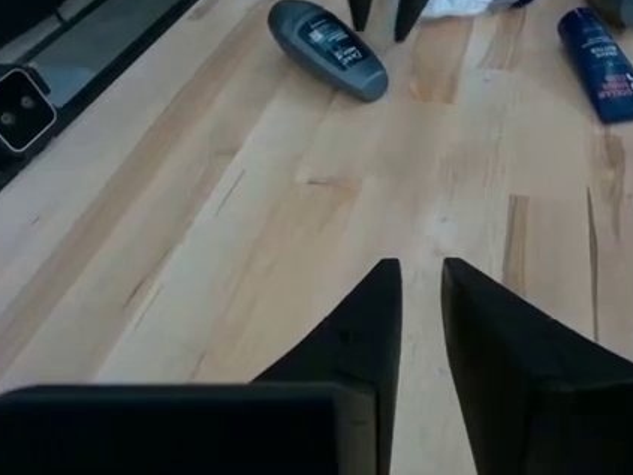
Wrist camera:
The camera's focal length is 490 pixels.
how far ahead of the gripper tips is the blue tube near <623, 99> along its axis approximately 23.2 centimetres
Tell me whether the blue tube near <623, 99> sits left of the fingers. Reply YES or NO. NO
